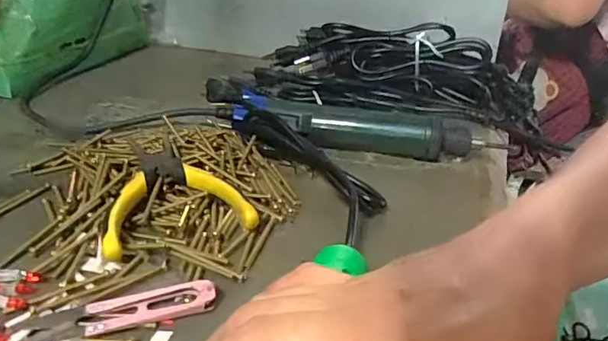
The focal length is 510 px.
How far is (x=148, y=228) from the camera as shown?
0.36 metres

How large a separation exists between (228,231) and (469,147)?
24.0 centimetres

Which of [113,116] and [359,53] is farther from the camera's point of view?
[359,53]

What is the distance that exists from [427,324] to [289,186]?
0.854 feet

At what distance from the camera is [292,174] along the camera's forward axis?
43.2 cm

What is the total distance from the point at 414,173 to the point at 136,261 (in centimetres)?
24.5

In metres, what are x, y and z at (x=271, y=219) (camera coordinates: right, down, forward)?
(-0.023, 0.035, 0.369)

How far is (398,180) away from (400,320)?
0.935ft

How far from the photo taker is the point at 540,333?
17.1cm

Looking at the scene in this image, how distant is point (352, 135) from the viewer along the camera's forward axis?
468 millimetres

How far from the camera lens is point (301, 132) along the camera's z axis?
467 mm

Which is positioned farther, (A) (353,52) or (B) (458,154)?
(A) (353,52)

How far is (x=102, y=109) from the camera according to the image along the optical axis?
0.54m

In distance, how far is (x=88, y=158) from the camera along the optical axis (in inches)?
16.15

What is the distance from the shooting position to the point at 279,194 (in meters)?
0.40

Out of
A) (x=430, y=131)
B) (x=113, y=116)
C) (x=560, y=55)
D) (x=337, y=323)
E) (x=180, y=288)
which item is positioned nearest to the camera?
(x=337, y=323)

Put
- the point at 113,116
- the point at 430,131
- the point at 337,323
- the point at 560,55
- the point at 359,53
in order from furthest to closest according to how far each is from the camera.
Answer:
the point at 560,55, the point at 359,53, the point at 113,116, the point at 430,131, the point at 337,323

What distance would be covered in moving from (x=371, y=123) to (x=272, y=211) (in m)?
0.15

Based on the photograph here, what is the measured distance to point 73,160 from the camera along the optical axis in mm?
424

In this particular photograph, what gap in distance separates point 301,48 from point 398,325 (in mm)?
498

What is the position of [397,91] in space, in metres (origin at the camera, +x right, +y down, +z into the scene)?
(0.111, -0.093, 0.595)

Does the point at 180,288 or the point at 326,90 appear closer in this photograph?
the point at 180,288

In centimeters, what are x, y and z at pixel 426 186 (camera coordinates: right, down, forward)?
(10.7, 1.4, 44.0)
